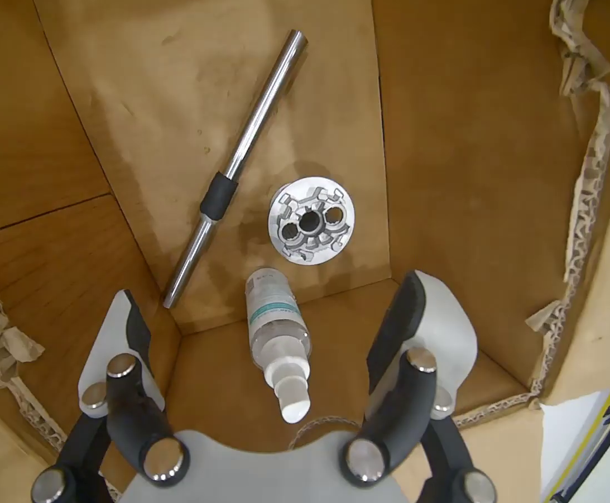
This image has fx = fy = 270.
[request] Tell me if point (519, 200) is beyond 9.3 cm from the camera.
[reply] yes
[request] How far off is the rod at (251, 135) from whoever took this picture? [cm] Leave out the unit.
[reply] 20.7
[request] I need the actual distance from the bottle at (277, 327) to the rod at (251, 135), not the on-screen one. [cm] Leave out the unit.
[reply] 14.4
[request] Who is nearer to the camera, the bottle at (277, 327) or point (437, 307)?
[reply] point (437, 307)
[request] Along the viewing direction, how far away is the disc at (311, 226)? [cm] Leave out the unit.
[reply] 20.9
